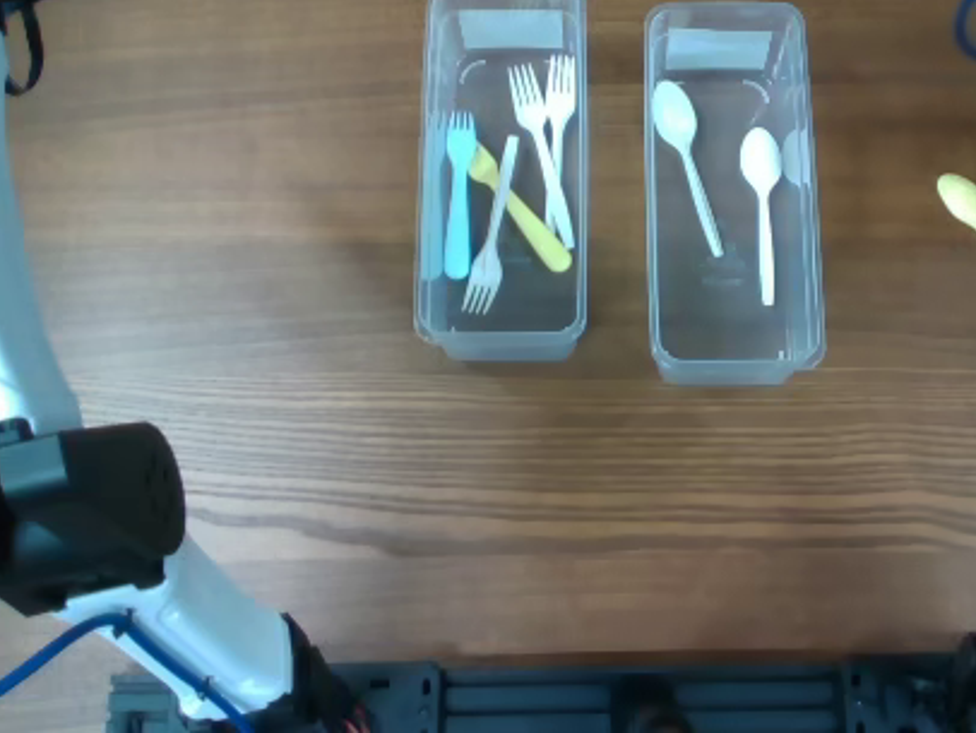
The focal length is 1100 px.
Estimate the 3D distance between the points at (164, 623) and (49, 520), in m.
0.145
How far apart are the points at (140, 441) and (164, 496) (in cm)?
3.0
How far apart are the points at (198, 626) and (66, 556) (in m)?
0.117
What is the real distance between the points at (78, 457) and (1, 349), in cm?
5.2
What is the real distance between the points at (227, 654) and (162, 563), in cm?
12.2
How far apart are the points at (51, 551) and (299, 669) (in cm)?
25.8
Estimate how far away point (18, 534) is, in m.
0.471
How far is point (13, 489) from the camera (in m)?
0.415
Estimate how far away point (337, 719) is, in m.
0.727
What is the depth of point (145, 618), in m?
0.544
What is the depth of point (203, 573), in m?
0.596
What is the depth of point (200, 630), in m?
0.579
